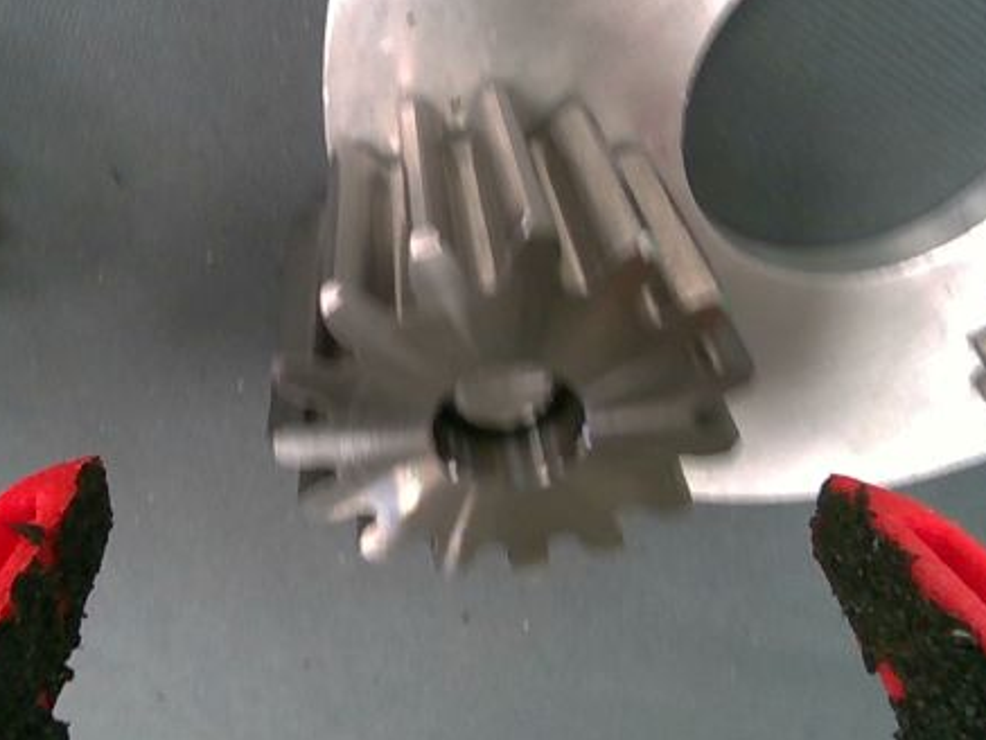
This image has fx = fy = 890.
Do you know how wide the widest grey steel toothed gear near <513, 348> is (meters)? ~0.046 m
Give me the range from the camera to the widest grey steel toothed gear near <513, 348>. (in meters) ~0.085 m
